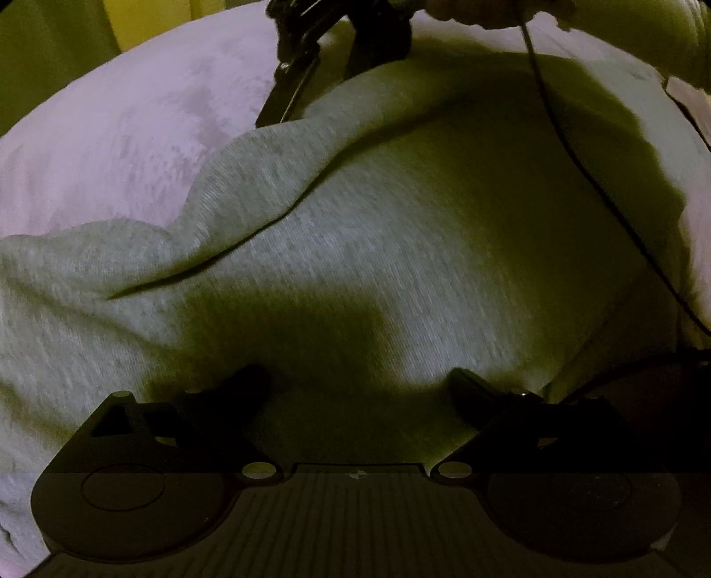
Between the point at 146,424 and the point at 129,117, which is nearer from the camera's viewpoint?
the point at 146,424

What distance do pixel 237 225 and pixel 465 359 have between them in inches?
4.58

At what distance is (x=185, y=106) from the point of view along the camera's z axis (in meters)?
0.190

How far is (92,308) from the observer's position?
5.03 inches

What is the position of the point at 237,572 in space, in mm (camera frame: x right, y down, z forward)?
(-18, 41, 35)

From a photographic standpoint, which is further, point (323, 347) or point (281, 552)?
point (323, 347)

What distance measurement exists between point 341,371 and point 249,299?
4.9cm

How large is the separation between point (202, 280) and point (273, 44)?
0.242 m

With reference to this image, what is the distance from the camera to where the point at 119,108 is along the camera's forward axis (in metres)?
0.182

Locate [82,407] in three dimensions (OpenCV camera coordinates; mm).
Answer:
(-134, 52, 113)

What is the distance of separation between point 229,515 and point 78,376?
0.437ft

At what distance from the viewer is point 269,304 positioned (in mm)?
135

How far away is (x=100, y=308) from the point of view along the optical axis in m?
0.127

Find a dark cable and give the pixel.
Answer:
[608, 202]

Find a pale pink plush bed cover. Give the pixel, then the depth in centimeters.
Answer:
[132, 134], 17.7 centimeters

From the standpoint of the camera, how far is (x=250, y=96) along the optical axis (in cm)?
20.0

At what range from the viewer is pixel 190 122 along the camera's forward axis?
0.609 ft

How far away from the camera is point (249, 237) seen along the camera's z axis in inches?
5.57

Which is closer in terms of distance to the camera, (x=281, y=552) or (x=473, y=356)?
(x=281, y=552)
